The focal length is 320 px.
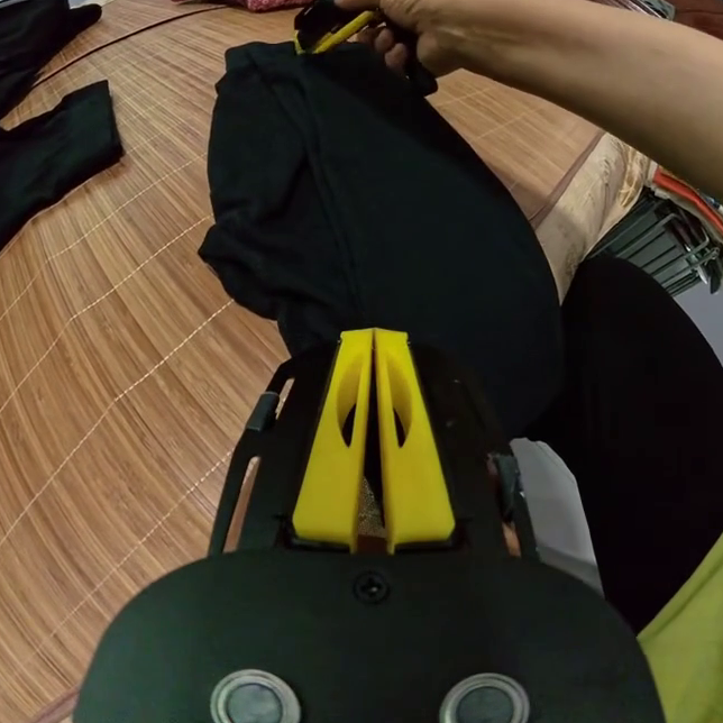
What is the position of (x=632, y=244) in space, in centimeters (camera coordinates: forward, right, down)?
(71.4, 83.8, -34.8)

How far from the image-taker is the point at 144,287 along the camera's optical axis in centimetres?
20.7

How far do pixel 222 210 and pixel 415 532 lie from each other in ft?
0.804

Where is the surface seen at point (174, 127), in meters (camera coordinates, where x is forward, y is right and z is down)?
(0.261, -0.216, -0.261)

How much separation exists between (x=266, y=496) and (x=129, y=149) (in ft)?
1.282

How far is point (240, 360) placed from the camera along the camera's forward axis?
8.08 inches

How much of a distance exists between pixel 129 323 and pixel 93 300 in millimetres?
46

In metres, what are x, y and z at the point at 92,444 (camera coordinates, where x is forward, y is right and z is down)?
(0.169, -0.186, 0.060)

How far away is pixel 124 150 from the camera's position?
0.790 feet

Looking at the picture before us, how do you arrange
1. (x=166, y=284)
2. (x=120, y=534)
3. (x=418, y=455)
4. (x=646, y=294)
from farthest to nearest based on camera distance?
1. (x=646, y=294)
2. (x=166, y=284)
3. (x=120, y=534)
4. (x=418, y=455)

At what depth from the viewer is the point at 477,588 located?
47 mm

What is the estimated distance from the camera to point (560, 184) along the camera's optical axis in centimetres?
33.8

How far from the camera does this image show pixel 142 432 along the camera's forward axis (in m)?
0.179

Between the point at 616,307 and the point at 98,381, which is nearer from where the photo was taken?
the point at 98,381

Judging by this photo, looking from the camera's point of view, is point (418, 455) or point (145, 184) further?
point (145, 184)

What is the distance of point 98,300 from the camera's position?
0.197 meters

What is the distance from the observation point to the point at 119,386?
0.184m

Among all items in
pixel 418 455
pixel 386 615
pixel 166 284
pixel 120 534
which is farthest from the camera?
pixel 166 284

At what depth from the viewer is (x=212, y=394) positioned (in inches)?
7.70

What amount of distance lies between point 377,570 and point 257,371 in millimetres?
173

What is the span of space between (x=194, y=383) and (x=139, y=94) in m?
0.428

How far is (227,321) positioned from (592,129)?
78.3 centimetres

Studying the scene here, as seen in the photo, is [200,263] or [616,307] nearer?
[200,263]
